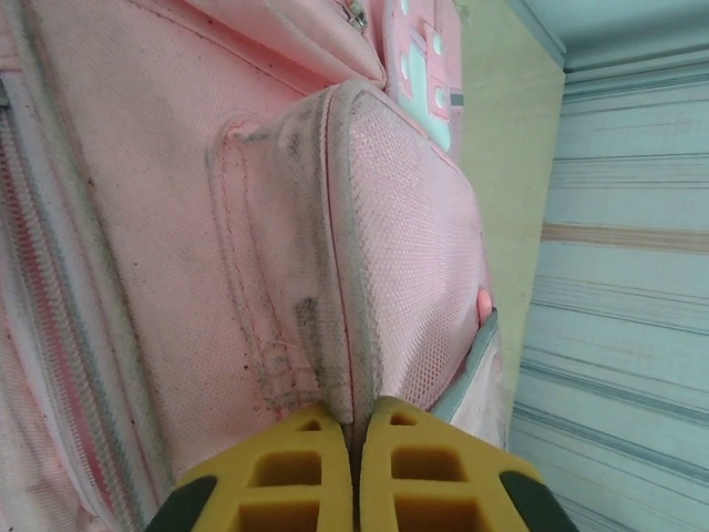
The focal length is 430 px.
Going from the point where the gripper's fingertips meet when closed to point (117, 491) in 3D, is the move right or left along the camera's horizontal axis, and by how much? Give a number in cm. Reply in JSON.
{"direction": "left", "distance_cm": 5.8}

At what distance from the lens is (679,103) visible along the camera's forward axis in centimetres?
59.1

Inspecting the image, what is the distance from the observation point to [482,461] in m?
0.065

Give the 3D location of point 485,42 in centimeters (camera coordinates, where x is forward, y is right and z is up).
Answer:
(46.8, 14.8, 24.1)

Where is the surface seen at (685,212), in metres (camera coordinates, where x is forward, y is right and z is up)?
(0.578, 0.454, 0.069)

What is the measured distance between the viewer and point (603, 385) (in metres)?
0.628

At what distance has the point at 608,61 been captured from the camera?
0.654m

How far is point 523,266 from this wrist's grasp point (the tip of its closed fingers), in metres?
0.576

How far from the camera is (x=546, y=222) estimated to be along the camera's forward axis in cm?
70.2

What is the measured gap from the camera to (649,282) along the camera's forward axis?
60.0cm

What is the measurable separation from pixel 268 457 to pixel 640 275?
2.251ft

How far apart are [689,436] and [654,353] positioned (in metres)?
0.109

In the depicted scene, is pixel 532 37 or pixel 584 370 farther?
pixel 584 370

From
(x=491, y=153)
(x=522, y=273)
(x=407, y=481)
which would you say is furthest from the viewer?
(x=522, y=273)

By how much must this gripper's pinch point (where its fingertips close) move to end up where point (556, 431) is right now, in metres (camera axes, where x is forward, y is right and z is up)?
(0.573, 0.321, -0.228)

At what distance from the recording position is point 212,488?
61mm

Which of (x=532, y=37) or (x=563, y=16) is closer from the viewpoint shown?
(x=532, y=37)

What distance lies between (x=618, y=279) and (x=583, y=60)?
351 mm

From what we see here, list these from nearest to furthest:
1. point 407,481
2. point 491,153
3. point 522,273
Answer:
point 407,481, point 491,153, point 522,273

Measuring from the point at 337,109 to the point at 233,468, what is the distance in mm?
67

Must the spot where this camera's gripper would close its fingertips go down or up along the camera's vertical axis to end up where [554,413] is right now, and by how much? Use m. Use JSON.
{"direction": "down", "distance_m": 0.201}

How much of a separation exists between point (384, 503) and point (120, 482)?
3.22 inches

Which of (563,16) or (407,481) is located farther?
(563,16)

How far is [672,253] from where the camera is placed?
584 mm

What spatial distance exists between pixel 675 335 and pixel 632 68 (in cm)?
39.1

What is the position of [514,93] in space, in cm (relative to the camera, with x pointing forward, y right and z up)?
(52.9, 20.3, 20.9)

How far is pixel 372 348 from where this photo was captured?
3.33 inches
